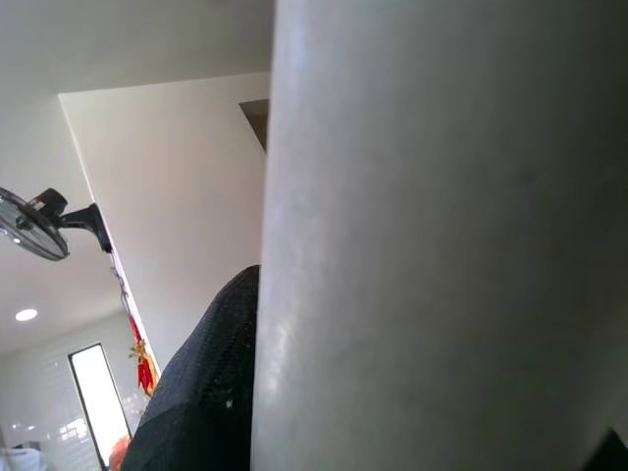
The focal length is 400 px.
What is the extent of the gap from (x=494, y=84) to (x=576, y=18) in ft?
0.035

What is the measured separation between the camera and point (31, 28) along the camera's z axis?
2.624 ft

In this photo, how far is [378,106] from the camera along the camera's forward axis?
0.047 m

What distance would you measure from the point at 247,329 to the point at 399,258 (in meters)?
0.029

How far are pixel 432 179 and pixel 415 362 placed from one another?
2.3 centimetres

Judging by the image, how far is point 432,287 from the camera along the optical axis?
1.88 inches

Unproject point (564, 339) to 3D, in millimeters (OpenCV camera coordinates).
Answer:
(31, 13, 49)

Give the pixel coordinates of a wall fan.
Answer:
(29, 226)

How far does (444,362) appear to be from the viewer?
0.162 feet

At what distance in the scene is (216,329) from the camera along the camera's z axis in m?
0.062

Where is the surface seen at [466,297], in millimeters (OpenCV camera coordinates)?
(18, 7, 47)

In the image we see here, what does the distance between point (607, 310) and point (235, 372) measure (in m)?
0.050

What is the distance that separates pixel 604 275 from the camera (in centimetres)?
4.8

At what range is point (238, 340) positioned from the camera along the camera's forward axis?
0.063 m

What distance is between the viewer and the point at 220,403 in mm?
61
